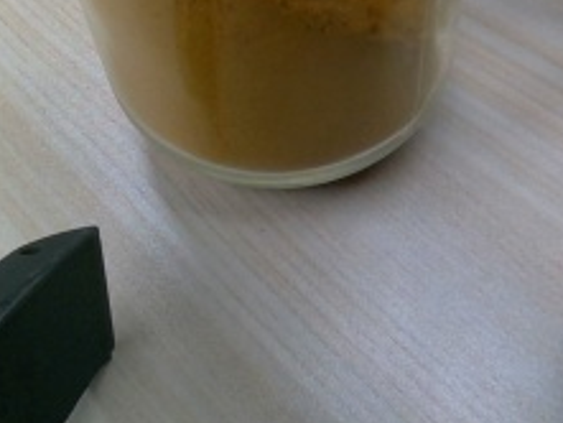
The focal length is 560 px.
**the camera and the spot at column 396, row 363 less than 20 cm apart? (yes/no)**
yes

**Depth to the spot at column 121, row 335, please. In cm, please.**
13.4

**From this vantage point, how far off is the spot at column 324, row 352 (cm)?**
12.8

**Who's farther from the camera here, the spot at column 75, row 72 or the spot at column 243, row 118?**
spot at column 75, row 72

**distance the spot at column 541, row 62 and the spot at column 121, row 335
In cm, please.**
14.2

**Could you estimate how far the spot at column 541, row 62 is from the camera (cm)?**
16.4

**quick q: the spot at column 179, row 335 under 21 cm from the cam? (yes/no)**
yes

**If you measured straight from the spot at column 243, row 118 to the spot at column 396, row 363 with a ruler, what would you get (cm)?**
6.5

